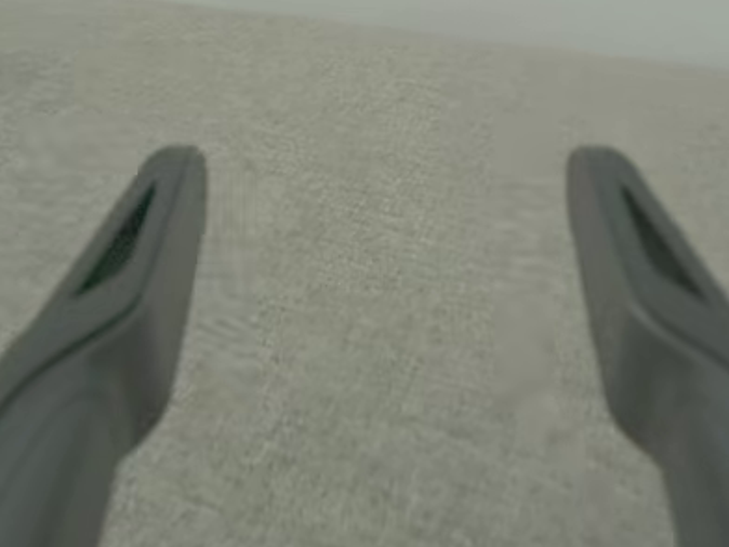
### Determine whether the surface at (x=395, y=8) is located at a distance greater than 1000 millimeters from the camera. (yes/no)
no

### Determine whether the surface at (x=324, y=231) is located at a distance greater than 440 millimeters from the camera. (yes/no)
no

### Determine whether the surface at (x=715, y=356) is located at a distance greater than 100 millimeters from the camera. (yes/no)
no

### Determine whether the surface at (x=129, y=311) is located at a distance greater than 170 millimeters from the camera. (yes/no)
no

### Determine whether the surface at (x=279, y=287) is located at a distance greater than 90 millimeters from the camera. (yes/no)
yes

### Determine whether the surface at (x=635, y=270) is located at a distance greater than 100 millimeters from the camera. (yes/no)
no

### how far away is the surface at (x=456, y=123) from the camera in this shot
Measure in mm.
292 millimeters

